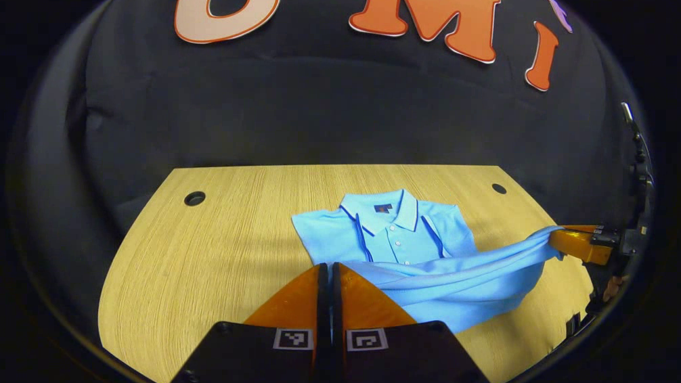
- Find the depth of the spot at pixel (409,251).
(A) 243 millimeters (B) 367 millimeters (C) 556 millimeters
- B
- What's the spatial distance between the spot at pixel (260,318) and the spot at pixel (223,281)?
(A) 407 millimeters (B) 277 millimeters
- B
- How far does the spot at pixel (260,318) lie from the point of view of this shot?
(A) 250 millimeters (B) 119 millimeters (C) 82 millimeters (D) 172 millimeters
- C
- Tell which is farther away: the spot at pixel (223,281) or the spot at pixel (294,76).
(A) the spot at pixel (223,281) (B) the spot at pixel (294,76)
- B
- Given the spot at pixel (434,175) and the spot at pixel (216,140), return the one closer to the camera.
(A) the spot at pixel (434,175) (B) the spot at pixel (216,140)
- B
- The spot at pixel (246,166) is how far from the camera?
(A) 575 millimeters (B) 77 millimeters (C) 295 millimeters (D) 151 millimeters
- A
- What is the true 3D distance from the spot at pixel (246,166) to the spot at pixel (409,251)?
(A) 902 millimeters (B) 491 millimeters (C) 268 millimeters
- B
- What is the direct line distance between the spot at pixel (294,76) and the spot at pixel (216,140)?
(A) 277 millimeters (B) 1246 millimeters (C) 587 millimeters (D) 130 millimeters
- A
